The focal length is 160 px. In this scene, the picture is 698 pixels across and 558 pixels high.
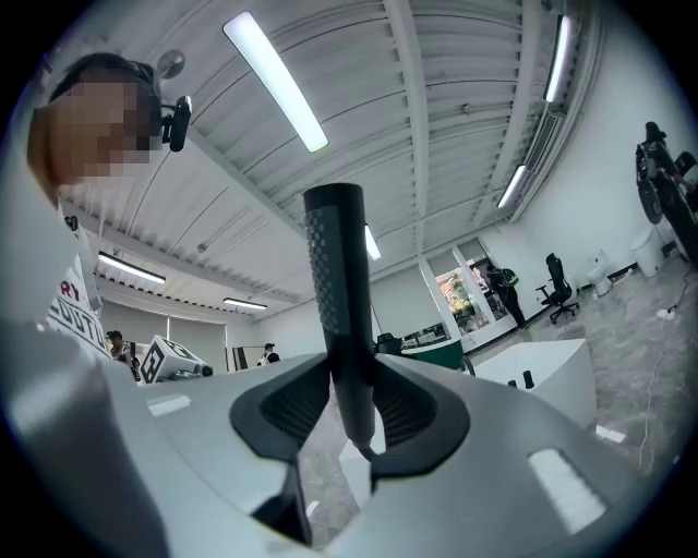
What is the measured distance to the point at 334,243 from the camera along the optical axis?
8.4 cm

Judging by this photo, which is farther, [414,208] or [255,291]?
[255,291]

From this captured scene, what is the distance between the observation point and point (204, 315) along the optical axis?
3413mm

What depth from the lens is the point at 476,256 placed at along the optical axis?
3.621 metres

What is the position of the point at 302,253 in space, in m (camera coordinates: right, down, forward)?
(-0.950, -0.397, 2.886)

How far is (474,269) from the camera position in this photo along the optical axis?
354.2 centimetres

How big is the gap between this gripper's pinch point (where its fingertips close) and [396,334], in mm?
4083

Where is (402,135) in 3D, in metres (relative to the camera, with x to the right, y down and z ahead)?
(0.525, -1.529, 1.434)

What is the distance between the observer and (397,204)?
2448 millimetres

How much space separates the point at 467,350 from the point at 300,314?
14.400 feet

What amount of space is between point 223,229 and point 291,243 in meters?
1.052

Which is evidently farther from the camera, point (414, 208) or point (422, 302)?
point (422, 302)

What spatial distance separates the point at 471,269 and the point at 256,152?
181.64 inches

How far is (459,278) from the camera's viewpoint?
363.2cm

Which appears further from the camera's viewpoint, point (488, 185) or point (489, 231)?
point (489, 231)

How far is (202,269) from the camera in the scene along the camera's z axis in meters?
2.206

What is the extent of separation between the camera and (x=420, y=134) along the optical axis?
1.297m

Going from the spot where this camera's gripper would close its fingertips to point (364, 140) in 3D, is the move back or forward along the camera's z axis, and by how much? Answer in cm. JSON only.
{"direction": "forward", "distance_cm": 129.9}

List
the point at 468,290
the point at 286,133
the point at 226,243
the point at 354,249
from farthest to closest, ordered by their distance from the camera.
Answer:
the point at 468,290, the point at 226,243, the point at 286,133, the point at 354,249

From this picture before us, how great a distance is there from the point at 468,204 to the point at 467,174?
91.1 cm

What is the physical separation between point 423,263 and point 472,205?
70.44 inches

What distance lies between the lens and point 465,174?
215.5 cm

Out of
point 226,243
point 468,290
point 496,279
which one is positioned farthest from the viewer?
point 468,290

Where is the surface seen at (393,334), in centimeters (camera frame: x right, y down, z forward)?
(93.7, 144.5, 383.0)

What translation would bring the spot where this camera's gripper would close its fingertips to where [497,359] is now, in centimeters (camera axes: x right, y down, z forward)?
(122.5, 66.5, 93.3)

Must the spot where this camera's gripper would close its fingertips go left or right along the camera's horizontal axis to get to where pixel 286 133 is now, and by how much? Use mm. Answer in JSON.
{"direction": "left", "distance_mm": 605}

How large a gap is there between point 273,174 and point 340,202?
6.248ft
